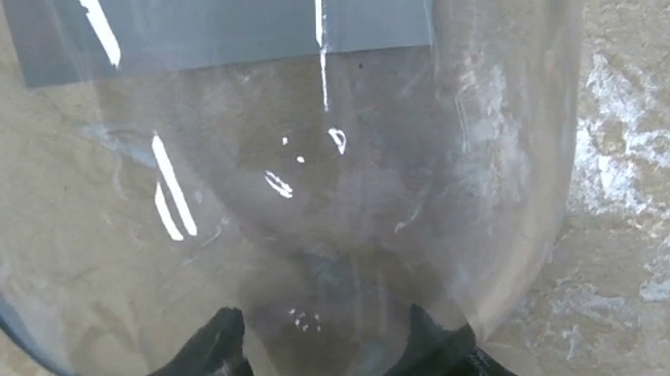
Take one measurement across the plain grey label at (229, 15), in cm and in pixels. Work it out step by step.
Real size ~ 9.8 cm
Opposite edges: (7, 15), (429, 15)
Size in the image = 429 - 7 = 422 px
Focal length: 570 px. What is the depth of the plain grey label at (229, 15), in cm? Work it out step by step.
Depth = focal length * real size / size in the image = 570 * 9.8 / 422 = 13.2 cm
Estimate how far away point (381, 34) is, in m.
0.12
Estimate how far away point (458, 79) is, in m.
0.12
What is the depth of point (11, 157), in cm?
14.7
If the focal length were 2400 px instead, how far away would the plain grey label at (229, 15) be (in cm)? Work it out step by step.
Depth = focal length * real size / size in the image = 2400 * 9.8 / 422 = 55.7 cm
